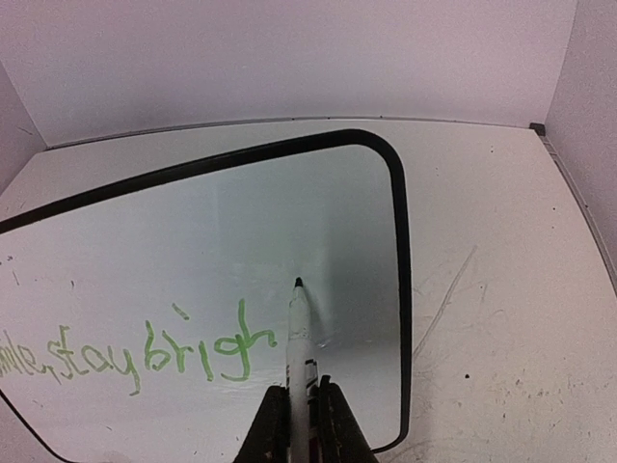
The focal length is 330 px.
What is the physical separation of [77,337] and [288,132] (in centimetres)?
42.1

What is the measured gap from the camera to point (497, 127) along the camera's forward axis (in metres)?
0.455

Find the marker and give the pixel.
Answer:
[300,333]

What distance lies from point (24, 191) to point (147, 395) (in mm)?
647

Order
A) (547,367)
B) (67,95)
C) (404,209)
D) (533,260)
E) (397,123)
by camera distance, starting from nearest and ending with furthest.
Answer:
1. (404,209)
2. (547,367)
3. (533,260)
4. (397,123)
5. (67,95)

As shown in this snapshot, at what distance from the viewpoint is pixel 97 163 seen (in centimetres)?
53.1

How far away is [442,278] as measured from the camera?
30.2 cm

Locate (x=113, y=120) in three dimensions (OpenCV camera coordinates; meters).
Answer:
(-0.416, -0.256, 0.624)

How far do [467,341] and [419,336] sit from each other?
4.4cm

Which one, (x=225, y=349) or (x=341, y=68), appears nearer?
(x=225, y=349)

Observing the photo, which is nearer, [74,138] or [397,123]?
[397,123]

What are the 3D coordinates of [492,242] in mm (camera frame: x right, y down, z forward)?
(206, 7, 319)

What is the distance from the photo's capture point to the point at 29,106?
0.607m

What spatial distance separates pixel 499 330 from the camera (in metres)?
0.257

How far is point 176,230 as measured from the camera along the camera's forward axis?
0.130 m

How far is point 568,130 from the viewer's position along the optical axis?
386 mm

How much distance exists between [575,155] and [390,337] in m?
0.454

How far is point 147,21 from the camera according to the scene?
0.443 meters
